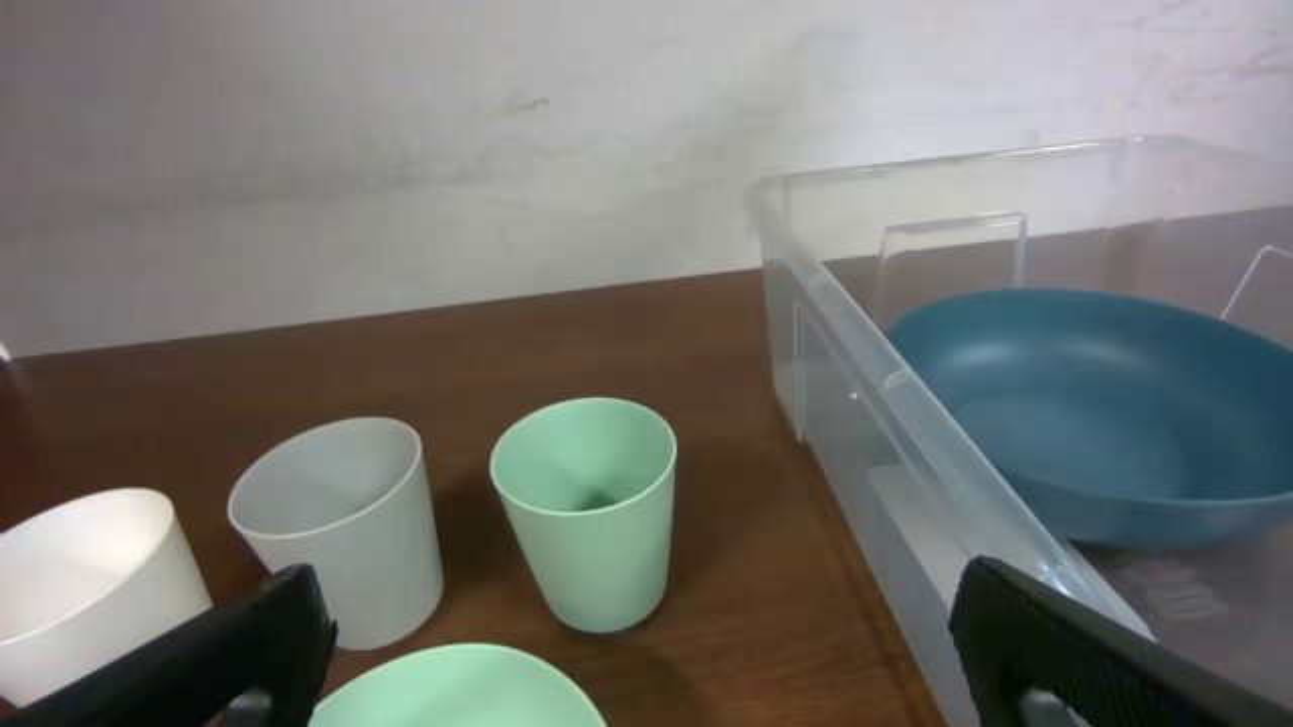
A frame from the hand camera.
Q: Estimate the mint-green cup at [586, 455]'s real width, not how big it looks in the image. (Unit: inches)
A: 2.6
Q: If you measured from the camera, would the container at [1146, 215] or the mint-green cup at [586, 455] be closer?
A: mint-green cup
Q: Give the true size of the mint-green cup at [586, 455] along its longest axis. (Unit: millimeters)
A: 101
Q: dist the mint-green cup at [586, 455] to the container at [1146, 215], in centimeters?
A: 38.7
